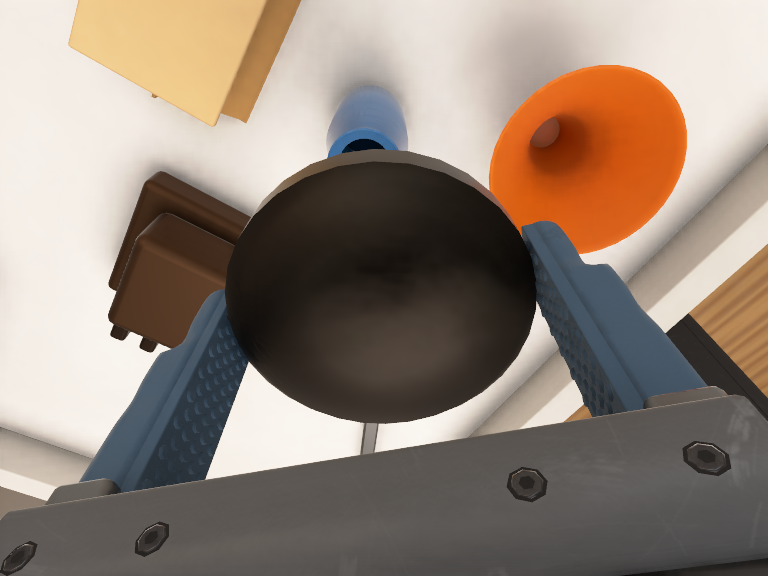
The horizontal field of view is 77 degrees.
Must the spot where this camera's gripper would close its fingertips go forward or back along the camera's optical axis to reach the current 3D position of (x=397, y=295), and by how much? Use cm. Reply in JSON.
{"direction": "back", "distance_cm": 2.7}

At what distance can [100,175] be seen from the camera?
0.379 m

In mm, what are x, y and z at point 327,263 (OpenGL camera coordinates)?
(-15, 6, -124)

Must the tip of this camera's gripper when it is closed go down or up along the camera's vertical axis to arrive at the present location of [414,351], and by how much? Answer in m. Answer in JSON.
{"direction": "down", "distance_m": 0.020}

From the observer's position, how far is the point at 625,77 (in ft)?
0.856

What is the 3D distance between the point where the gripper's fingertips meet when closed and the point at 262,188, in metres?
0.260

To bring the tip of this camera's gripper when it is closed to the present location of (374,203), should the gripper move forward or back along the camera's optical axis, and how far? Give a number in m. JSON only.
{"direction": "back", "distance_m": 0.037}

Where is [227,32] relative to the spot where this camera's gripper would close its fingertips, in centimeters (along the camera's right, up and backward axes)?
(-8.9, 14.5, -12.2)

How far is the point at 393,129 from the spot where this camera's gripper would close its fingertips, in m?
0.163

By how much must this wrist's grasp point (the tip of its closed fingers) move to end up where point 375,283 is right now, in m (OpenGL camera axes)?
(-0.001, 0.000, 0.028)

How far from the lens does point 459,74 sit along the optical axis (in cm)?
33.9

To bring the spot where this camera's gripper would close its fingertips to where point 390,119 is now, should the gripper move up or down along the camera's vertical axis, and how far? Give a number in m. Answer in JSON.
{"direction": "up", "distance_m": 0.100}

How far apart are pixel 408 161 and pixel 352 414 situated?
82mm

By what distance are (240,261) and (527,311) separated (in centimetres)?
8.0

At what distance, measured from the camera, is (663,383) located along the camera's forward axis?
0.082 metres

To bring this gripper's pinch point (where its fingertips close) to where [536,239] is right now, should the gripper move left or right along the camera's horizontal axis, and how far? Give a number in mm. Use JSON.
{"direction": "right", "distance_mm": 43}

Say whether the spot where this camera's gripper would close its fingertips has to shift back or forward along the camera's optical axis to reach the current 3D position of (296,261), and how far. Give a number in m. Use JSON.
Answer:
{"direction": "back", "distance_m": 0.030}

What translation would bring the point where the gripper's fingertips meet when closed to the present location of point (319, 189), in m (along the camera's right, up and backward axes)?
(-0.015, 0.023, 0.036)

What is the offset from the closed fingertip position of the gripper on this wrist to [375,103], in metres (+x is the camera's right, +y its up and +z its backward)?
(-0.004, 0.110, -0.137)

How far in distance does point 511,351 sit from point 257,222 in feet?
0.264
